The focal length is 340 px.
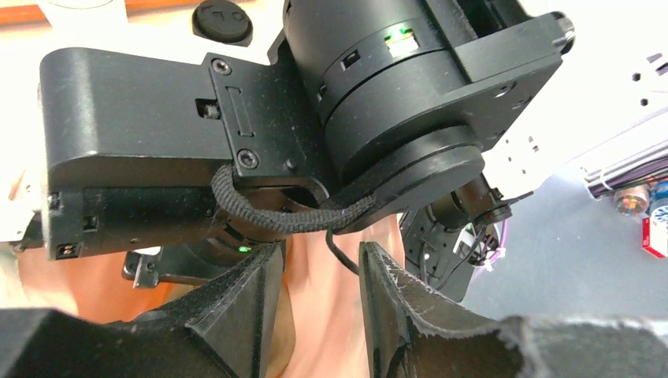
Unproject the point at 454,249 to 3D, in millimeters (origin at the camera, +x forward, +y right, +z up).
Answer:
(490, 168, -83)

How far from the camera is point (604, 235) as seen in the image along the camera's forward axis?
1.983 feet

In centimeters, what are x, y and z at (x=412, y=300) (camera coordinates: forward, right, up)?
(8.5, 1.8, -2.7)

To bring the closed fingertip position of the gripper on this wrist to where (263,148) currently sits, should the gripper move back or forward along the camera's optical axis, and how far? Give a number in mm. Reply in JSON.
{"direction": "back", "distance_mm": 37}

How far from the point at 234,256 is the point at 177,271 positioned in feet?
0.12

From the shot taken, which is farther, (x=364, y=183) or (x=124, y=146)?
(x=364, y=183)

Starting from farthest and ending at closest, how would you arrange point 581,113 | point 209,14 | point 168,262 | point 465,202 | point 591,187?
point 591,187 → point 209,14 → point 465,202 → point 581,113 → point 168,262

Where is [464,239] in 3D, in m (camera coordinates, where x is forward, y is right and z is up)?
(0.501, 0.186, -0.069)

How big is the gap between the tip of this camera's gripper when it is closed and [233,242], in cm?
5.7

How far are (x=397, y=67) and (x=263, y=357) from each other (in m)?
0.09

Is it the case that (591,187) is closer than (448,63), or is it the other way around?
(448,63)

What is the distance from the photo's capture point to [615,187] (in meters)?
0.62

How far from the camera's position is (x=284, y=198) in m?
0.13

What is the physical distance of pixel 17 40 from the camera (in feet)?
1.36

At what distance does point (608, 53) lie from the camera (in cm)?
25.1

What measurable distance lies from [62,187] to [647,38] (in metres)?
0.34

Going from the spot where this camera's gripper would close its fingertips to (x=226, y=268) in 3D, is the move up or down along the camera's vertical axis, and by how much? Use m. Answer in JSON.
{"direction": "down", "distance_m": 0.024}

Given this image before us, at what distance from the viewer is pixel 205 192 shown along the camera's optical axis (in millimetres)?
121

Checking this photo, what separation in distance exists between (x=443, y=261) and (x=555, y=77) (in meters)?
0.27

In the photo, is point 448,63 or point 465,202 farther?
point 465,202

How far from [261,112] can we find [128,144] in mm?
44

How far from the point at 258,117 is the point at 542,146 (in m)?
0.29

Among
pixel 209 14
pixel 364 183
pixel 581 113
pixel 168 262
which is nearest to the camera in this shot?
pixel 364 183

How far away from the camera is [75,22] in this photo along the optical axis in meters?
0.35

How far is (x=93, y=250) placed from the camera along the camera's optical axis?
109 mm

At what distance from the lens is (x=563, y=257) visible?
21.81 inches

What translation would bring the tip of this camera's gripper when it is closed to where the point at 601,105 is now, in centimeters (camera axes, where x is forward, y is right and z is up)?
(11.2, 21.2, 9.3)
